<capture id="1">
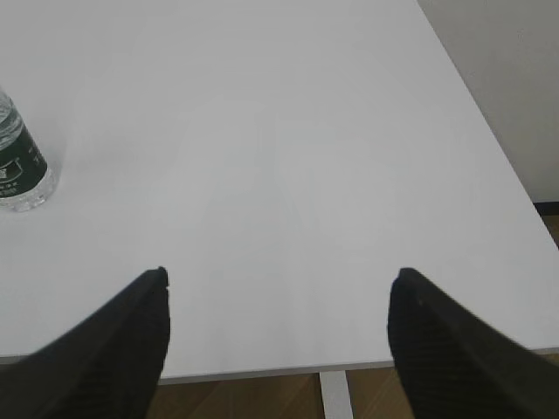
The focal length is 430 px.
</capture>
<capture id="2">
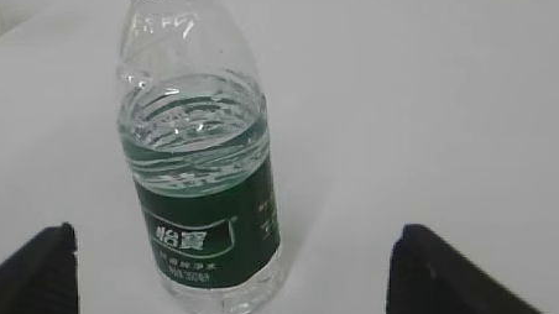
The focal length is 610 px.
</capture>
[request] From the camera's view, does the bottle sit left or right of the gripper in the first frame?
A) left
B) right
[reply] A
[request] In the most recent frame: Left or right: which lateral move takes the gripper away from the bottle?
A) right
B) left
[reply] A
